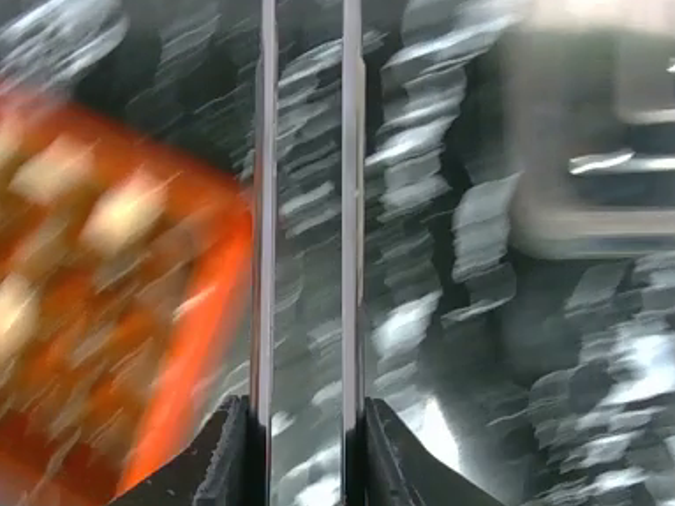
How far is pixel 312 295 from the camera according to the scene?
37.4 cm

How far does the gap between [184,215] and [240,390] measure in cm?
10.3

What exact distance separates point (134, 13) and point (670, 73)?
0.274m

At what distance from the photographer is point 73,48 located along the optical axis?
389 mm

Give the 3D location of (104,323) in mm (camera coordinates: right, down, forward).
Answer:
(-130, 39, 380)

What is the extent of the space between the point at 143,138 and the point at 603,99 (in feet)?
0.784

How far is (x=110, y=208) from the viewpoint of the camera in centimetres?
36.7

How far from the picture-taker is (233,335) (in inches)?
15.04

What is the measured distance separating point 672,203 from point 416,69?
141 millimetres

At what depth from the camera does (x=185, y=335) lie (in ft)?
1.131

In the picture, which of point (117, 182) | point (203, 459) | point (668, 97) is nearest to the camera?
point (203, 459)

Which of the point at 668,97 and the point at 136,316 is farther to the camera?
the point at 136,316

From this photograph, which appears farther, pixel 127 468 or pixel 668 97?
pixel 127 468

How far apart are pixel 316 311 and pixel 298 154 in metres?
0.084

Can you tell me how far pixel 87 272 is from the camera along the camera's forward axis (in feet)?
1.231

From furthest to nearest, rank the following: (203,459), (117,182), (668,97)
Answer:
(117,182), (668,97), (203,459)

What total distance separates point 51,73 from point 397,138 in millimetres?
198

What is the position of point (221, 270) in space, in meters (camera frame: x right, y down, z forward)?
(-0.059, 0.009, 0.350)

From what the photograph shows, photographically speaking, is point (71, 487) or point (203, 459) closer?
point (203, 459)

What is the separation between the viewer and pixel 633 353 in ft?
1.144

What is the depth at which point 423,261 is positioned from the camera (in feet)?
1.193

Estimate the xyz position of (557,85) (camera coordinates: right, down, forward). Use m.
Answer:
(0.107, -0.081, 0.348)

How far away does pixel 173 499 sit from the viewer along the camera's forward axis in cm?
8.6
